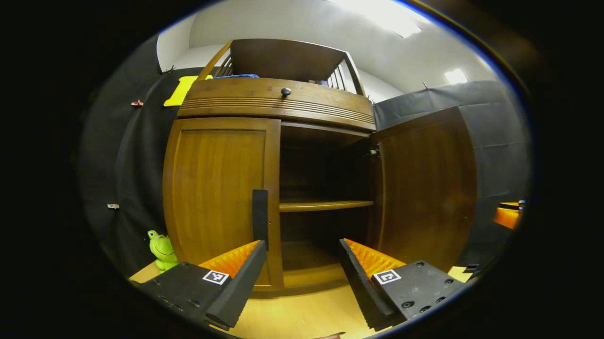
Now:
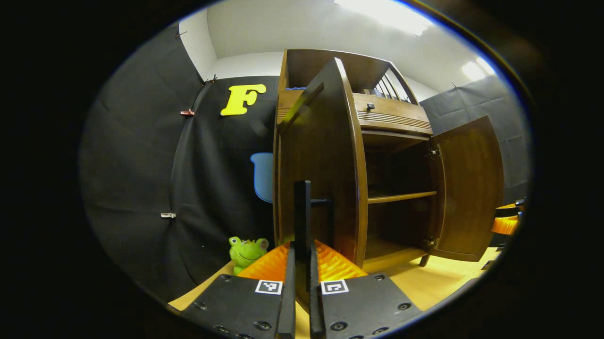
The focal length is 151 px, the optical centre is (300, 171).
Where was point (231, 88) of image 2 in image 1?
[181, 79]
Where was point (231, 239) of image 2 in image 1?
[149, 232]
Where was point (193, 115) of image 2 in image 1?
[142, 105]
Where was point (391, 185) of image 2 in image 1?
[326, 188]
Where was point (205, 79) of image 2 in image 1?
[163, 69]
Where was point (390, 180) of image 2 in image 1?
[325, 182]
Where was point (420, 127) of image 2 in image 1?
[359, 121]
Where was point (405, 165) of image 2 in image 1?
[341, 167]
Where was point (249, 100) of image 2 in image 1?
hidden
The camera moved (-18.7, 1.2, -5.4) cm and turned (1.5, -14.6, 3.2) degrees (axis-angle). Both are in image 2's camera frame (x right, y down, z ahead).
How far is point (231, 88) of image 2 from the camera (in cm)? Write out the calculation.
In image 1: (181, 79)
Lens distortion: too large to triangulate
Depth by eye ≈ 87.2 cm
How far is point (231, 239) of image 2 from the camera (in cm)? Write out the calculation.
In image 1: (149, 232)
Lens distortion: too large to triangulate
Depth by eye ≈ 43.7 cm
